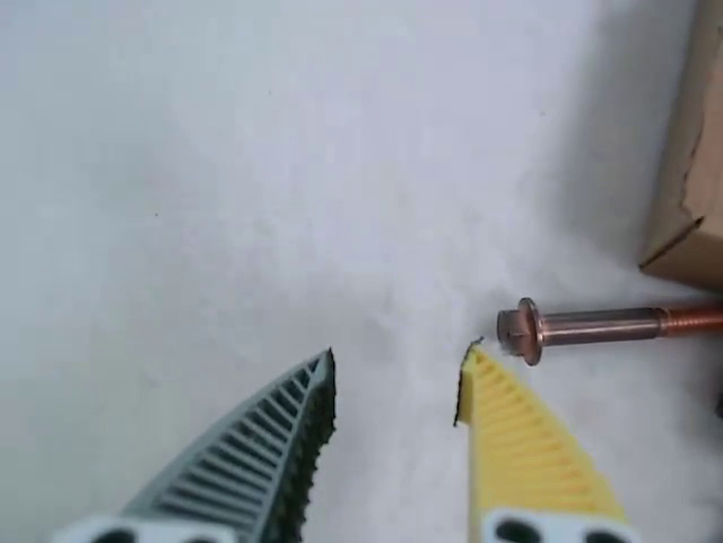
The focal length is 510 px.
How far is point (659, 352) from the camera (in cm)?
18.4
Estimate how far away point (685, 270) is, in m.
0.178
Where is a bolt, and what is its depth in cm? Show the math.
Location: (599, 328)
Endpoints: (496, 331), (687, 335)
Span in the image = √((687 − 496)² + (335 − 331)²) = 191 px
Actual span ≈ 6.3 cm
Distance = focal length × actual span ÷ span in the image = 510 × 6.3 ÷ 191 = 16.8 cm
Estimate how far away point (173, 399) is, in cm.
18.6
